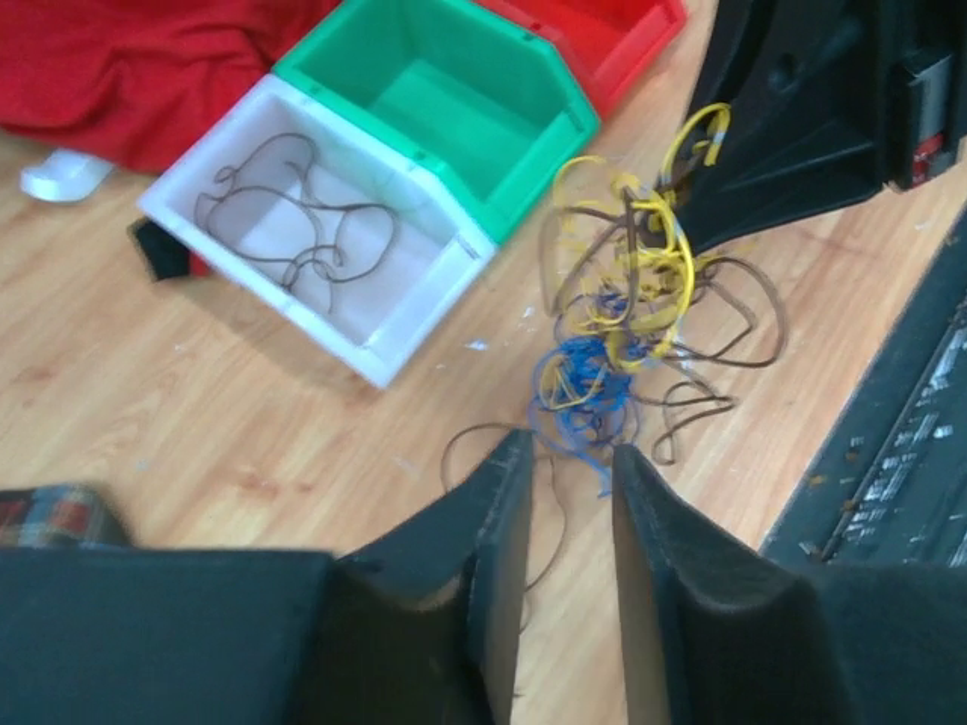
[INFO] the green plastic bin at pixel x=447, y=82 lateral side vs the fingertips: left
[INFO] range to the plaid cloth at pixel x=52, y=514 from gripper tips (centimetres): 41.2
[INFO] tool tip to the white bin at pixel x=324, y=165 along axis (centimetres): 33.4
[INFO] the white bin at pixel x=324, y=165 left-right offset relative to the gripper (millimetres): left 188
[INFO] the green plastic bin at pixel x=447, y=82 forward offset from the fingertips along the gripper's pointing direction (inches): 16.4
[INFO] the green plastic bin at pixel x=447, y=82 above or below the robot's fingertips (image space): above
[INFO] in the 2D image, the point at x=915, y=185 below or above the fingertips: above
